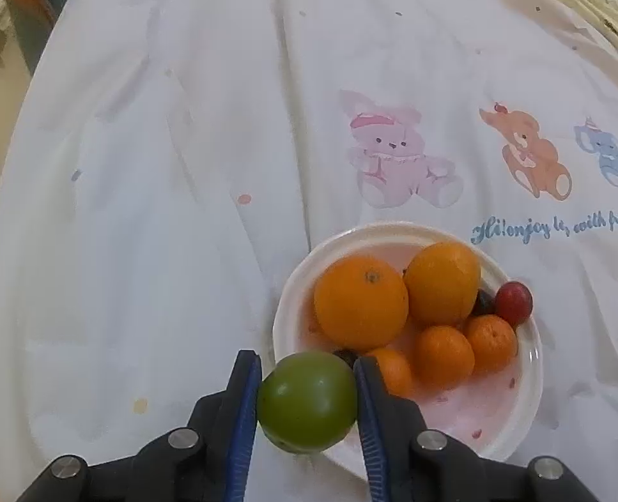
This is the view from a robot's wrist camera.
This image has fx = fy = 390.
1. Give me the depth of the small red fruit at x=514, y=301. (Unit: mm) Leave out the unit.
256
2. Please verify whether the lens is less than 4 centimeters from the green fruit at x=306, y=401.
no
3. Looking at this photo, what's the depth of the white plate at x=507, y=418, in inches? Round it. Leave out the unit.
9
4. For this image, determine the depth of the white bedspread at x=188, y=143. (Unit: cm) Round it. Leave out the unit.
33
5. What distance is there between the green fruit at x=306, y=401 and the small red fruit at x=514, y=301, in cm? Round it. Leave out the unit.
21
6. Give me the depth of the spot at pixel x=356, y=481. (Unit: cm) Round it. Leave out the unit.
21
